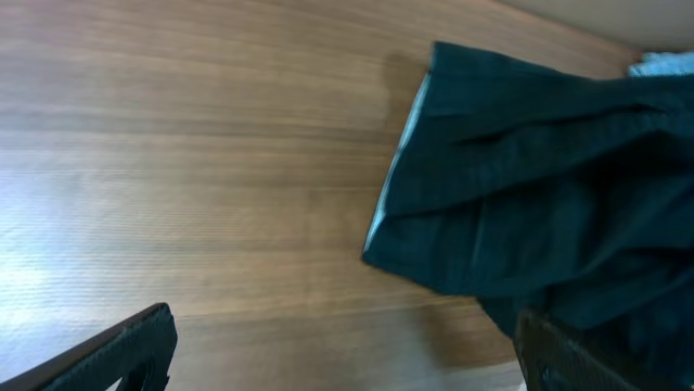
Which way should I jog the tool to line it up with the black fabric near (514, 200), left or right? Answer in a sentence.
The answer is right.
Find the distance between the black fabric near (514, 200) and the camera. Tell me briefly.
Somewhere near 31.0 centimetres.
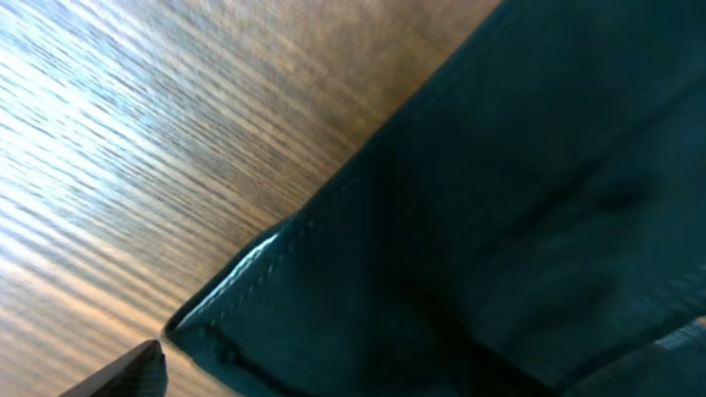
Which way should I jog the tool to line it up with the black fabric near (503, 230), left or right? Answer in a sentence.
The answer is right.
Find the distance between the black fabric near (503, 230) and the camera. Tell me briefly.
Somewhere near 9.3 centimetres.
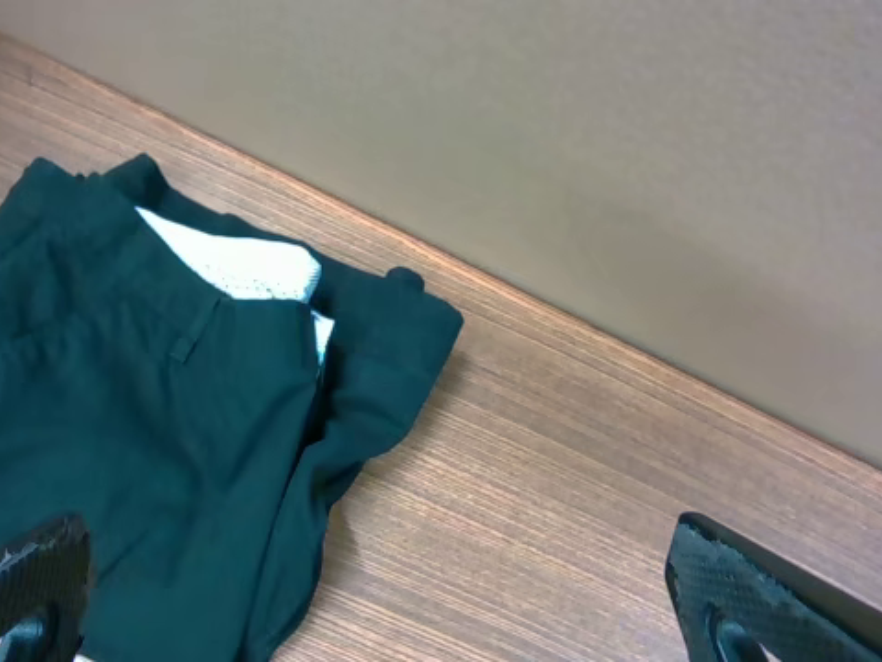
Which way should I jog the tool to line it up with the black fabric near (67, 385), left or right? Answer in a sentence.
The answer is left.
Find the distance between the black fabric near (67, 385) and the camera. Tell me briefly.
Somewhere near 32.7 centimetres.
